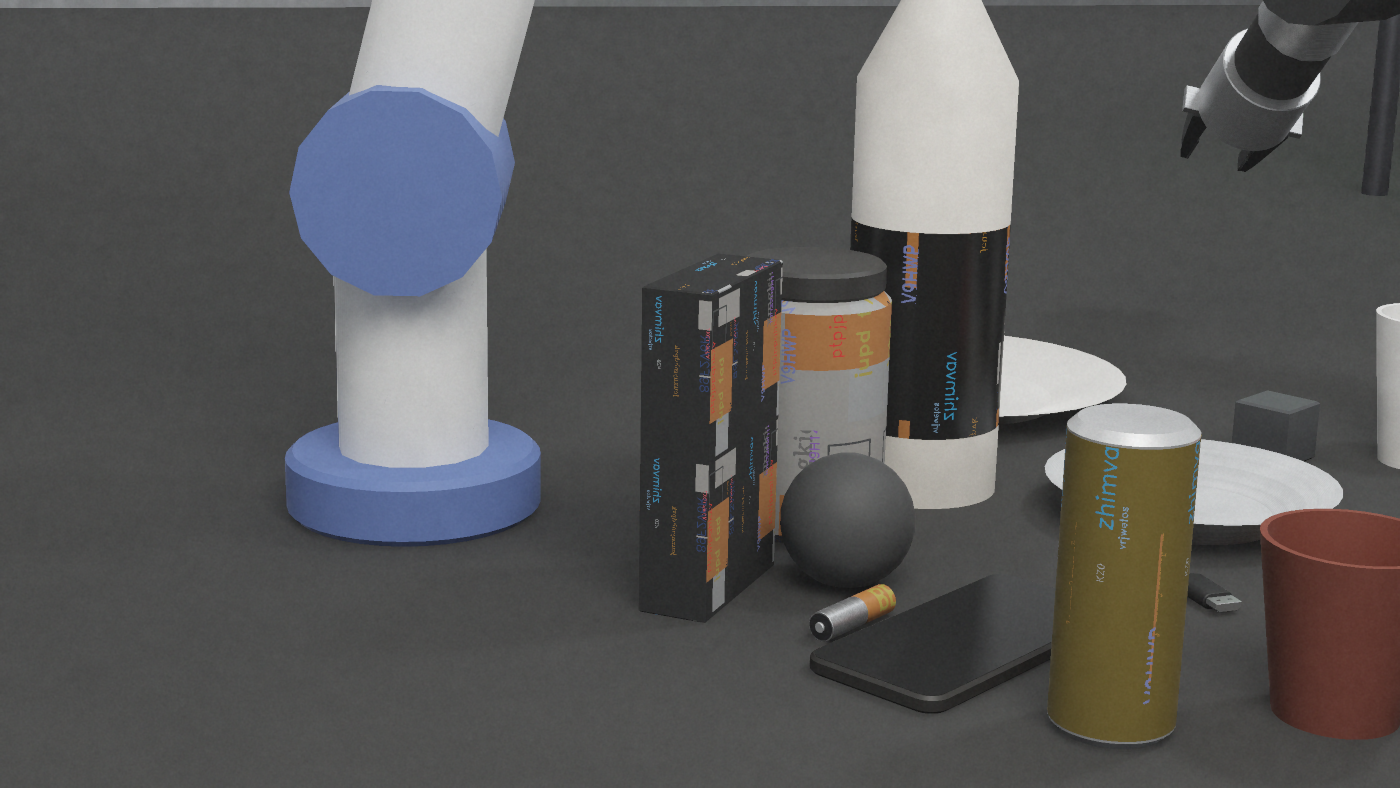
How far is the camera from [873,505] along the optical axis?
96.0 centimetres

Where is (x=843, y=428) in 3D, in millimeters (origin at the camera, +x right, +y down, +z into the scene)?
(74, 18, 1035)

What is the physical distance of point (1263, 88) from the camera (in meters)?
1.39

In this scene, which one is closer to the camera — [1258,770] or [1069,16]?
[1258,770]

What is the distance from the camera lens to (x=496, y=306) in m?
1.58

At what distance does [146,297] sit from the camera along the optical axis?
159.1 cm

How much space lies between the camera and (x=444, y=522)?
103.7cm

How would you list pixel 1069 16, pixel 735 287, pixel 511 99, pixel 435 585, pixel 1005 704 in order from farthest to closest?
1. pixel 1069 16
2. pixel 511 99
3. pixel 435 585
4. pixel 735 287
5. pixel 1005 704

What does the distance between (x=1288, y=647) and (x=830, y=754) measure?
19.7 centimetres

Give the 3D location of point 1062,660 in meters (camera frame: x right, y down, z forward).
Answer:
(0.149, 0.109, 0.823)

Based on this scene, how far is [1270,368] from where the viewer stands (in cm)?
143.6

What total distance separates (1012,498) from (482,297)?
0.32 metres

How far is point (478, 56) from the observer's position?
3.299 feet

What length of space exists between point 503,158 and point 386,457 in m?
0.17

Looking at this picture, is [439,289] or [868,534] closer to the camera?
[868,534]

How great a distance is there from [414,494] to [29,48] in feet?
8.73

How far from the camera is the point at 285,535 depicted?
3.457 feet
